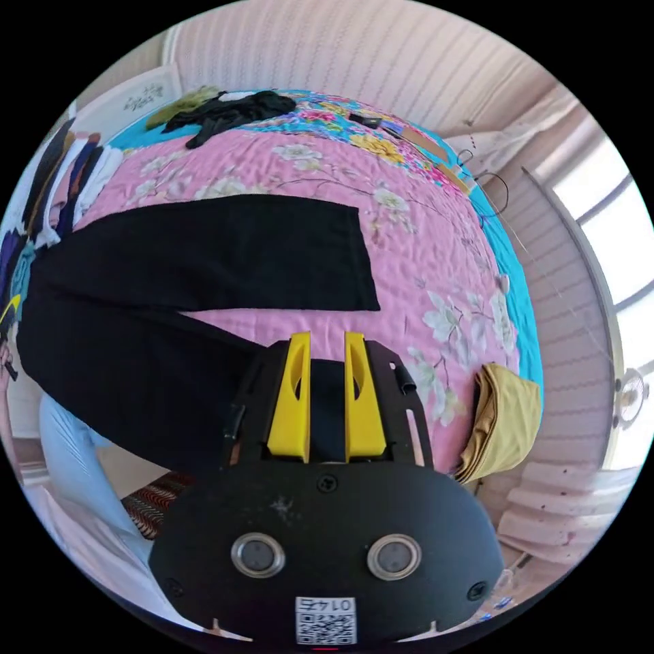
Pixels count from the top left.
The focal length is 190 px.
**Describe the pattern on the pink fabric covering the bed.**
White flowers with leaves

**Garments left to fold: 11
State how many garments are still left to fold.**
11 garments

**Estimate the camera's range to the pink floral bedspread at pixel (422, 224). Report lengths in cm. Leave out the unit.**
36.6

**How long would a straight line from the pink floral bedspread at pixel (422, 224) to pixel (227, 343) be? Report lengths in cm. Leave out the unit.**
45.5

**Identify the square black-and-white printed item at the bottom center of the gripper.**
A QR code label

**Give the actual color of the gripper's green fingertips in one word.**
Yellow

